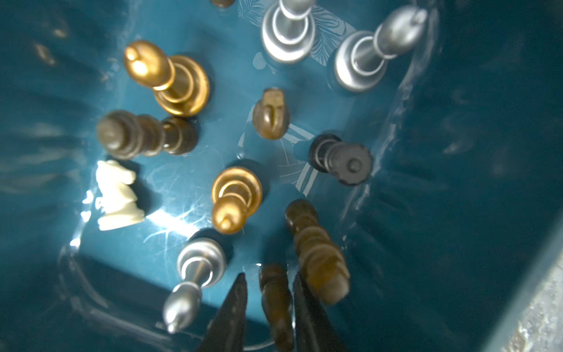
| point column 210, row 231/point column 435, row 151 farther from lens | Point column 210, row 231. |
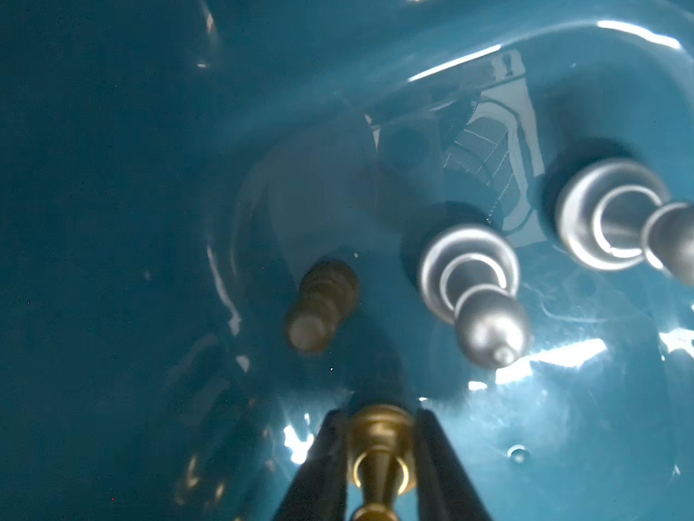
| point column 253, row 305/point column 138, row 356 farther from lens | Point column 253, row 305. |
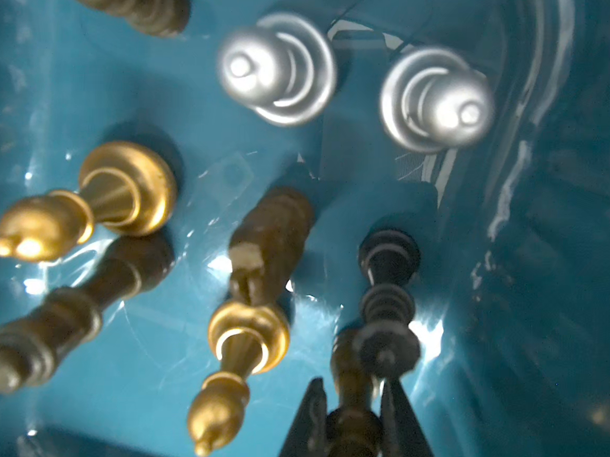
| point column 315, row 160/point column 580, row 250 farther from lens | Point column 315, row 160. |
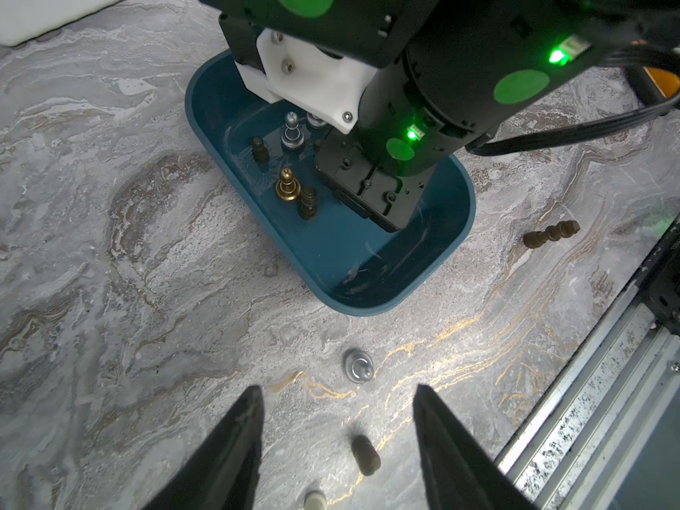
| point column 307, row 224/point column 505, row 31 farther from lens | Point column 307, row 224. |
